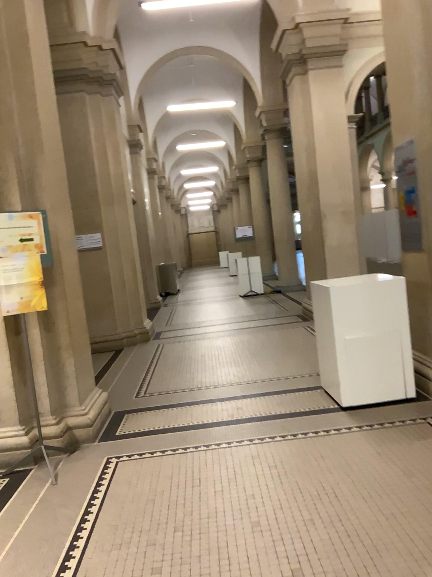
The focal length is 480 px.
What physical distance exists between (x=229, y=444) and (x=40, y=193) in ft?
7.71

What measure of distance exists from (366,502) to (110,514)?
54.7 inches

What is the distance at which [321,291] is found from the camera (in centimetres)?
388

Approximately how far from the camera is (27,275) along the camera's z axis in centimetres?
335

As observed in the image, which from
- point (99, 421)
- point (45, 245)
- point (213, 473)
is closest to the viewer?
point (213, 473)

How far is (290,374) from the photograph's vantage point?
489cm

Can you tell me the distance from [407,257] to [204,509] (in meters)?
2.83

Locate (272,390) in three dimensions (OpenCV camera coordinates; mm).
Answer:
(517, 961, 4504)

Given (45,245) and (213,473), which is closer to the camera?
(213,473)

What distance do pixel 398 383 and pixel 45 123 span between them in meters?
3.46

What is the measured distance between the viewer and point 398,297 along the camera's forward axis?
3805mm

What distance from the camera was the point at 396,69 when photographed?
3.96 metres

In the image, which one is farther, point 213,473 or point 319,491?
point 213,473

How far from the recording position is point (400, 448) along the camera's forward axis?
10.1ft

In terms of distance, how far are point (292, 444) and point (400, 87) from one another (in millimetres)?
2923

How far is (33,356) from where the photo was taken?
3650mm

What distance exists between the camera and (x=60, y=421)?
12.1 ft

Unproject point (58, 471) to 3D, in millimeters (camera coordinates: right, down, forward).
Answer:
(-1079, 1254, 3287)

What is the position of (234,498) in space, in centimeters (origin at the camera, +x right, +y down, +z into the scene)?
(10, 118, 269)

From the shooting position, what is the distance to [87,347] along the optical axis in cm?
417

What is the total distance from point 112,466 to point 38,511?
585 mm

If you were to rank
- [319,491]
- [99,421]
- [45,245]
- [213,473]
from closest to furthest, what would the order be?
1. [319,491]
2. [213,473]
3. [45,245]
4. [99,421]
